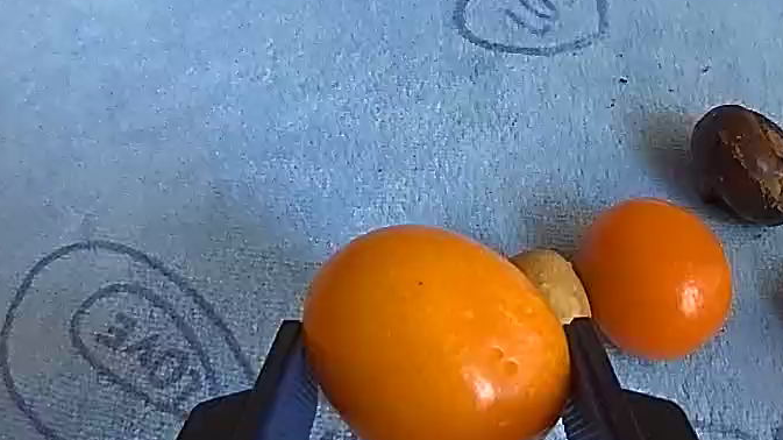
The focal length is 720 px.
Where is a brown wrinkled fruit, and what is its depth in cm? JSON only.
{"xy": [744, 156], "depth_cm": 18.8}
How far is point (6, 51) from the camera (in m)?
0.219
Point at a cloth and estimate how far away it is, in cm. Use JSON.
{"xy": [175, 51], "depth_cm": 22.9}
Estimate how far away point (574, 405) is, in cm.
10.6
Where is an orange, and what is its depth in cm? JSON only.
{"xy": [433, 345], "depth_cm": 9.7}
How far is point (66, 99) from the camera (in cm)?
21.0
